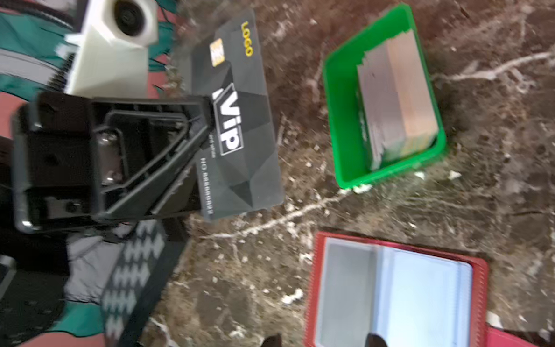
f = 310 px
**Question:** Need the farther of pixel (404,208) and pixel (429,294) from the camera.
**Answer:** Pixel (404,208)

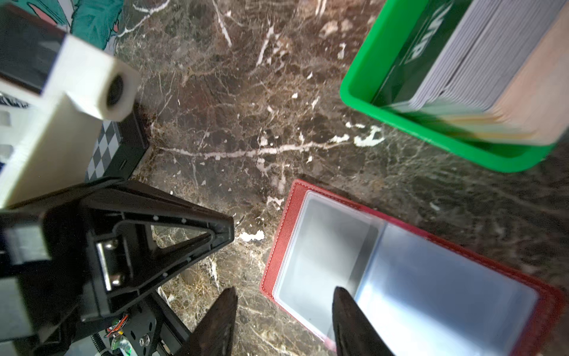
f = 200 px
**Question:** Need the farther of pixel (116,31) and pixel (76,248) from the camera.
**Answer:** Pixel (116,31)

